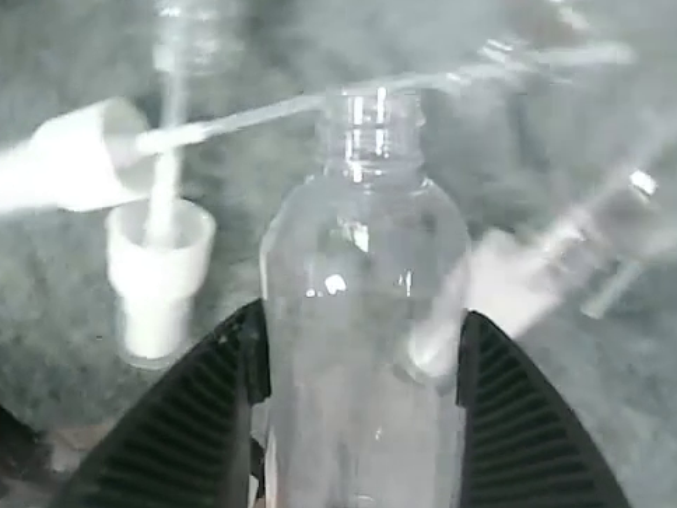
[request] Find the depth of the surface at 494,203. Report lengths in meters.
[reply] Maybe 0.161 metres.
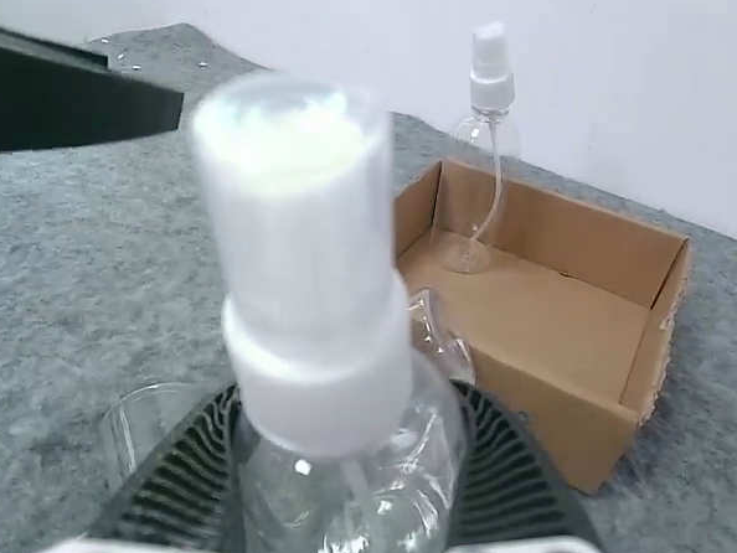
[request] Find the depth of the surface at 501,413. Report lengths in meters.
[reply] Maybe 0.107 metres.
